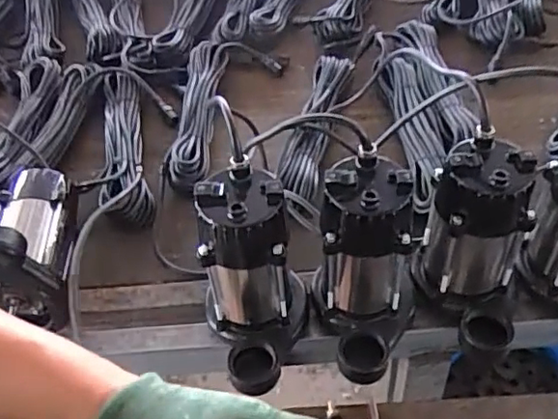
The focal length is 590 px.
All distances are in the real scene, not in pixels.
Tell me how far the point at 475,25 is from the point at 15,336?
938mm

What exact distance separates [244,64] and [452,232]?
560 millimetres

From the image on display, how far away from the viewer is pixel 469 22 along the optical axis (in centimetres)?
103.9

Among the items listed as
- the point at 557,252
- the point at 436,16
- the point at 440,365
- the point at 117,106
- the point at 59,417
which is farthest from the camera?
the point at 436,16

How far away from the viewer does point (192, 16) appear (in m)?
1.102

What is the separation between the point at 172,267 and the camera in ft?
2.490

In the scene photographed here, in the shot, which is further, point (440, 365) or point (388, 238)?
point (440, 365)

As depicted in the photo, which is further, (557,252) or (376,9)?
(376,9)

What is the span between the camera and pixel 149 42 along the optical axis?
1036 mm

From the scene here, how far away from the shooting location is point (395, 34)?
1.032m

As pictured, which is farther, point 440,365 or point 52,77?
point 52,77

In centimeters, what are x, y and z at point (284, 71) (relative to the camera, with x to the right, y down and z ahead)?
(0.9, -24.2, 103.8)

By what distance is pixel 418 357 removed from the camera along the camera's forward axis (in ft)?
2.385

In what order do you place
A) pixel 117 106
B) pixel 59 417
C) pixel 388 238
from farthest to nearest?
pixel 117 106 > pixel 388 238 > pixel 59 417

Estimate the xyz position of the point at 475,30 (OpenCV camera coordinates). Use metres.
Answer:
(0.347, -0.317, 1.042)

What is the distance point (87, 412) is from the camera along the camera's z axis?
1.084ft

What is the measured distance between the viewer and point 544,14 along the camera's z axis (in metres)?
1.076

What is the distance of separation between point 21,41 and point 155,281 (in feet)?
2.148

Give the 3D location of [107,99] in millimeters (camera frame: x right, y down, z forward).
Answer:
(-276, -177, 950)

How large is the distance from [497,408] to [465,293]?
0.412 ft

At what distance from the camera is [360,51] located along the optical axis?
1.046m

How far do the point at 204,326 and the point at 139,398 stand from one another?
0.378 metres

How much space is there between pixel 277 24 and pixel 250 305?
0.619 metres
